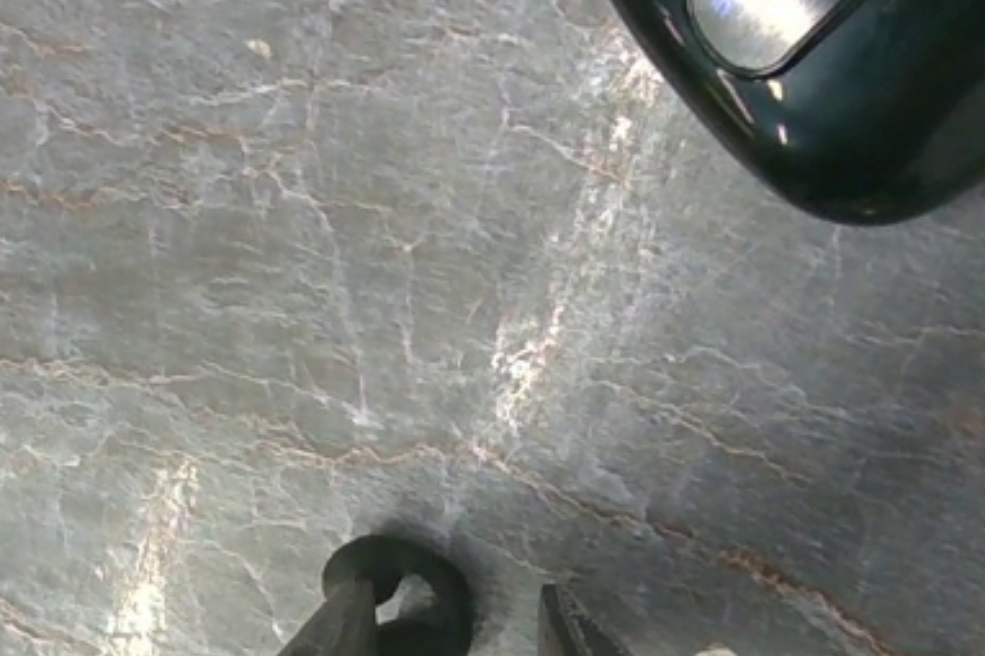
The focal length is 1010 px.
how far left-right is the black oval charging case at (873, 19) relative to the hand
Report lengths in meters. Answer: right: 0.039 m
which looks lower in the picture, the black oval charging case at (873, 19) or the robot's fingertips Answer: the robot's fingertips
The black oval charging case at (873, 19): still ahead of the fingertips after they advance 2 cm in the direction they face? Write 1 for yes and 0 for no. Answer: 0
